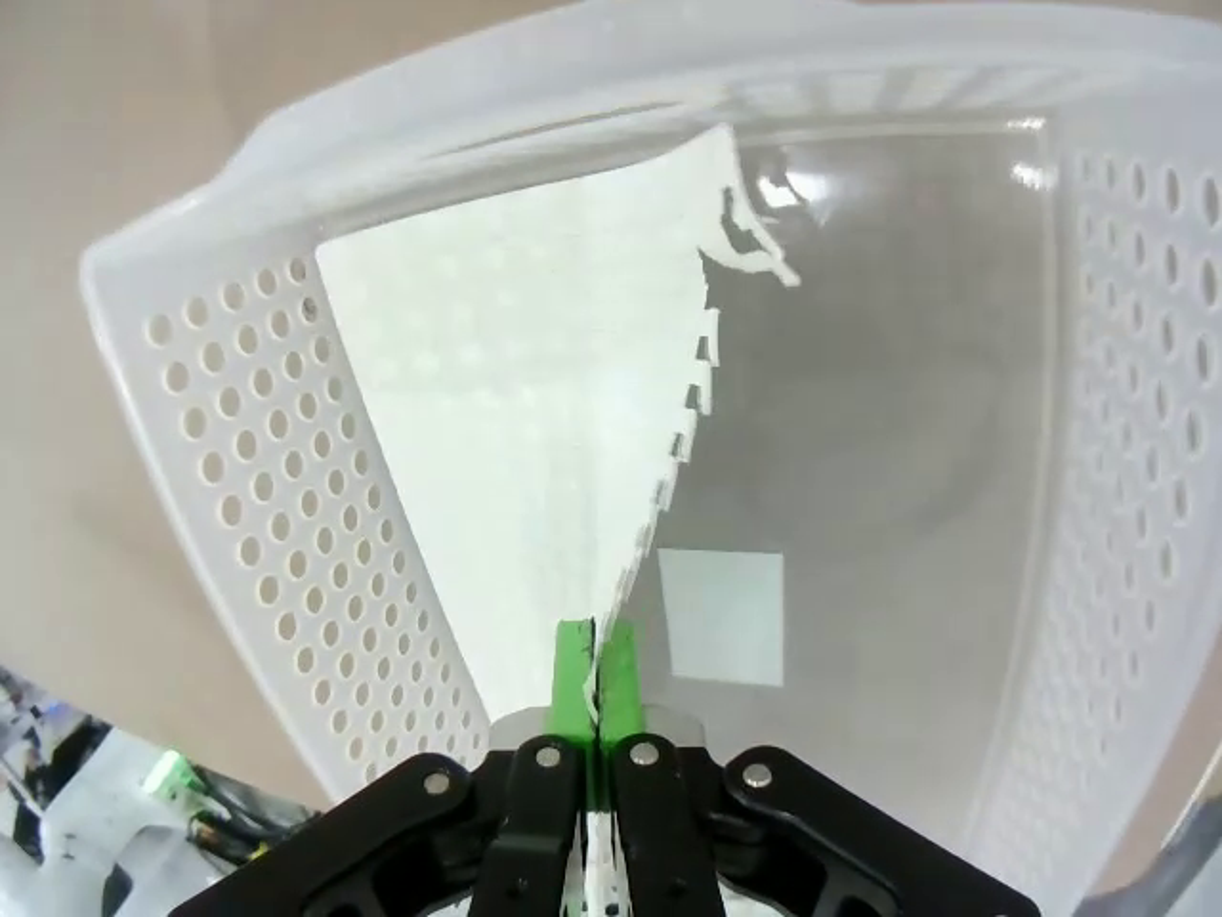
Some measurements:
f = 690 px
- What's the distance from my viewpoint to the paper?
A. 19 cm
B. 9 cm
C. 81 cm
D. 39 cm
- A
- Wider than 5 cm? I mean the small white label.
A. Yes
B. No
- B
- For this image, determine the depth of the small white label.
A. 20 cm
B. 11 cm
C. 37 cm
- A
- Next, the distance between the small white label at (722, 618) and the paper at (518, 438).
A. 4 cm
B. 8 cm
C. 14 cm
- B
